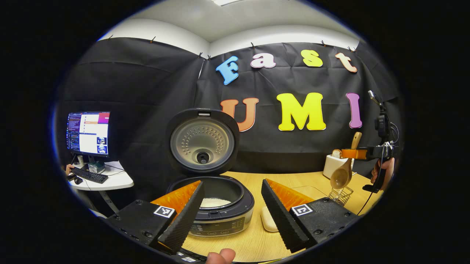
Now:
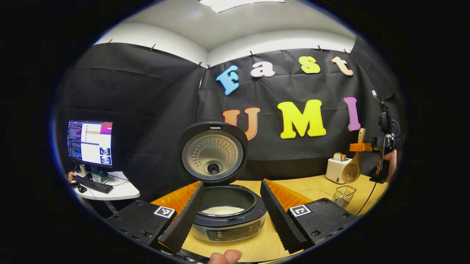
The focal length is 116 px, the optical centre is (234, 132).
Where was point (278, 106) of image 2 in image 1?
[277, 97]
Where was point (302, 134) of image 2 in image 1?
[300, 127]
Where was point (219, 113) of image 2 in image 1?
[217, 103]
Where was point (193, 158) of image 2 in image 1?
[182, 146]
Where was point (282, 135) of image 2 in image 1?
[280, 127]
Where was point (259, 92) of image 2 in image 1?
[258, 83]
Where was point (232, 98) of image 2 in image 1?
[231, 88]
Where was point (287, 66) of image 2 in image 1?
[289, 58]
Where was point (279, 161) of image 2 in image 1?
[276, 154]
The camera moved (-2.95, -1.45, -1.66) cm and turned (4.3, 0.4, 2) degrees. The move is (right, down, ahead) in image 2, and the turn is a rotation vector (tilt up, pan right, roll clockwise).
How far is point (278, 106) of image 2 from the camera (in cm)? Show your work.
Same point in image 1: (277, 97)
Lens distortion: too large to triangulate
Depth by eye ≈ 76.7 cm
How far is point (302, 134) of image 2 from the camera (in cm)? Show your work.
Same point in image 1: (300, 127)
Lens distortion: too large to triangulate
Depth by eye ≈ 68.1 cm
